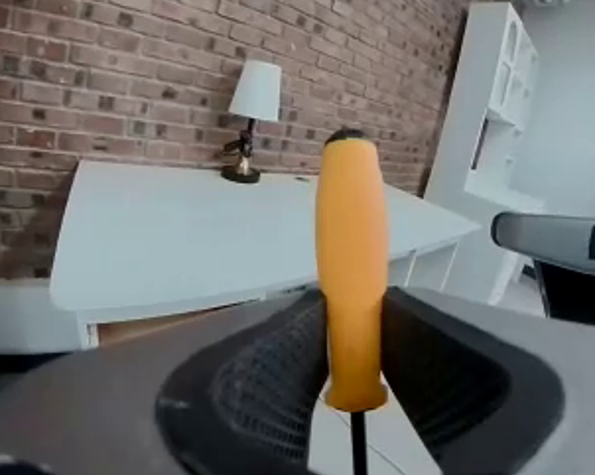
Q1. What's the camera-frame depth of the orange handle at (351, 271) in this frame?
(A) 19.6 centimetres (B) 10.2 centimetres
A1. B

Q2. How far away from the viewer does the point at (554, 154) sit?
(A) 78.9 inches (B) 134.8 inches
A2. A

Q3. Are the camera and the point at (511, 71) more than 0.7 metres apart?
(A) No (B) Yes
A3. B

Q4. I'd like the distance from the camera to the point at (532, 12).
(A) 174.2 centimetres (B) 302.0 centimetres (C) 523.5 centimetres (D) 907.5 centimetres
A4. A

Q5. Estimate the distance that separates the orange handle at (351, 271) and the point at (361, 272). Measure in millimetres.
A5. 3 millimetres.

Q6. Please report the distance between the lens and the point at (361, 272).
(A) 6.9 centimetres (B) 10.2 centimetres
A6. B

